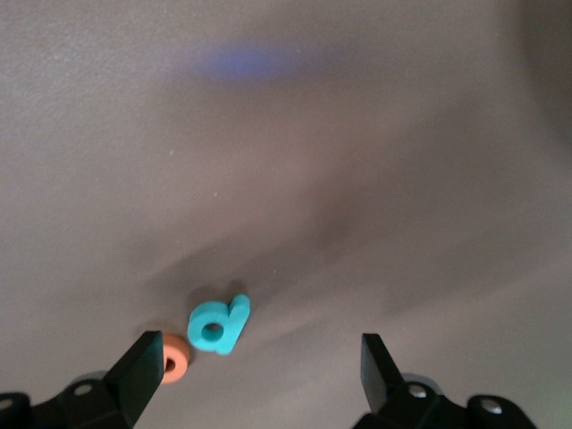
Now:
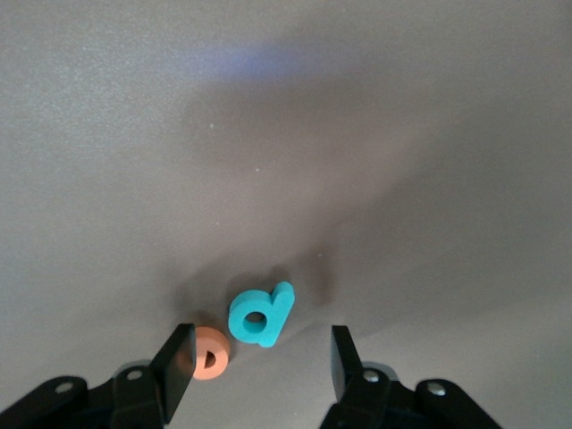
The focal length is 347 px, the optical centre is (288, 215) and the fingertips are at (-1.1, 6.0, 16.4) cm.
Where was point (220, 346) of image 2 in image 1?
[180, 353]
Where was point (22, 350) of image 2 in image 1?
out of view
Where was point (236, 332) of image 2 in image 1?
[195, 341]
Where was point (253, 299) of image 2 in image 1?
[211, 310]
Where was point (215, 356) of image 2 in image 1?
[175, 362]
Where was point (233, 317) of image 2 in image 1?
[192, 327]
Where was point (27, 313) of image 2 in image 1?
out of view
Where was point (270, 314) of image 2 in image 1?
[226, 324]
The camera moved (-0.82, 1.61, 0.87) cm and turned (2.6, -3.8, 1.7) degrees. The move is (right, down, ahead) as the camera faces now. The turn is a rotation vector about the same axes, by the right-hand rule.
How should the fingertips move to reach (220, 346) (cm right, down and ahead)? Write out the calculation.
In image 1: (180, 353)
Lens distortion: small
Corrected for the turn = (180, 353) rotated by (-2.6, 3.8, -1.7) degrees = (207, 372)
Shift in y = 372 − 346 = 26 px
Pixels from centre = 372 − 215 = 157 px
Depth = (focal length × move down − pixels from centre × move ahead) / shift = (347 × 1.61 − 157 × 0.87) / 26 = (558.67 − 136.59) / 26 = 422.08 / 26 = 16.2 cm
Right of the camera = (x − centre x) × depth / focal length = (220 − 288) × 16.2 / 347 = -3.2 cm
Down from the camera = (y − centre y) × depth / focal length = (346 − 215) × 16.2 / 347 = 6.1 cm
From the fingertips = (right, down, depth) − fingertips = (-3.2, 6.1, 16.2) − (-1.1, 6.0, 16.4) = (-2.1, 0.1, -0.2) cm
Between the fingers? maybe
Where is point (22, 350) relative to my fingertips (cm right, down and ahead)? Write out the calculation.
In image 1: out of view, so can't triangulate
Depth ≈ 16.3 cm
Right of the camera = (x − centre x) × depth / focal length = (22 − 288) × 16.3 / 347 = -12.5 cm
Down from the camera = (y − centre y) × depth / focal length = (350 − 215) × 16.3 / 347 = 6.3 cm
From the fingertips = (right, down, depth) − fingertips = (-12.5, 6.3, 16.3) − (-1.1, 6.0, 16.4) = (-11.4, 0.3, -0.1) cm
Between the fingers? no
